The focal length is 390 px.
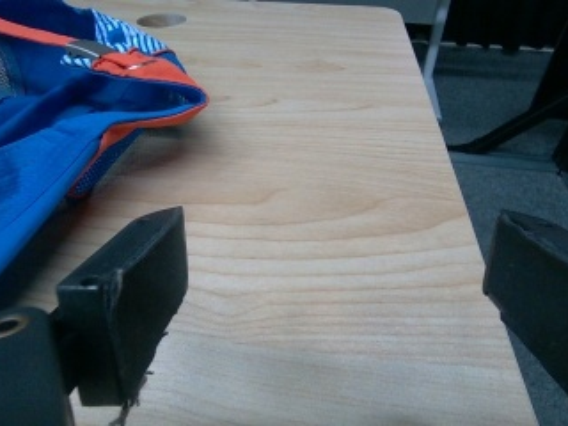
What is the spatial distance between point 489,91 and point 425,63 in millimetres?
300

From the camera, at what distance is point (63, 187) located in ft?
0.480

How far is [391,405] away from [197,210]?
4.62 inches

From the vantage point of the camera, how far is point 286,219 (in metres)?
0.181

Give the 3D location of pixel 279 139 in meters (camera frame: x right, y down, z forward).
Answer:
(-0.002, -0.044, 0.233)

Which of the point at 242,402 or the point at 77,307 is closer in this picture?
the point at 77,307

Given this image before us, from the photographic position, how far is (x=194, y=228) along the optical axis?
17.7cm

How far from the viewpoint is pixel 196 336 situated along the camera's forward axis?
13.6cm

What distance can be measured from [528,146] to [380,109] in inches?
50.41

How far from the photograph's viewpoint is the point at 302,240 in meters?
0.170

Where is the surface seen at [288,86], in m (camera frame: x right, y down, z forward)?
(0.004, -0.094, 0.286)

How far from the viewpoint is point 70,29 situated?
0.240m

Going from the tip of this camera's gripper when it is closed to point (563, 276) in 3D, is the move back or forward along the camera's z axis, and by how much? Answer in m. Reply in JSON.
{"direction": "back", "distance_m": 0.043}

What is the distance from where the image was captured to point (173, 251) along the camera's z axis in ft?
0.284

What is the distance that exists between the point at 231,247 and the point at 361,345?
0.223 ft

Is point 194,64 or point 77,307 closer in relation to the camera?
point 77,307

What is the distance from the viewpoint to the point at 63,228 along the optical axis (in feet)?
0.583

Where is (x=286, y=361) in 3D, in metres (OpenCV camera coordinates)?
(0.001, 0.050, 0.129)

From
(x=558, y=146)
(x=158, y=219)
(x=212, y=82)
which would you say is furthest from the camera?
(x=558, y=146)

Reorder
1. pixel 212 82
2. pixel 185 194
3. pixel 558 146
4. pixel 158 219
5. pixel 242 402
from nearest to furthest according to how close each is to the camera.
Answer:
pixel 158 219, pixel 242 402, pixel 185 194, pixel 212 82, pixel 558 146

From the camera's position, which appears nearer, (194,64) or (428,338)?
(428,338)

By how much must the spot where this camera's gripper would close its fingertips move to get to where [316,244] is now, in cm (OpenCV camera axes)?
(0.2, 0.7, 5.7)

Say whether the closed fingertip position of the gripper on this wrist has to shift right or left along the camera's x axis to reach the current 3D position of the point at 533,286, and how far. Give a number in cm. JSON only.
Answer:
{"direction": "right", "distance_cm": 3.8}

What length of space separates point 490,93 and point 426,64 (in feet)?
0.971

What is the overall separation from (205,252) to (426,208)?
107 millimetres

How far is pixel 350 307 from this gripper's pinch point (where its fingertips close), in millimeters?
46

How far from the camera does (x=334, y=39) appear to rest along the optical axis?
36.1 centimetres
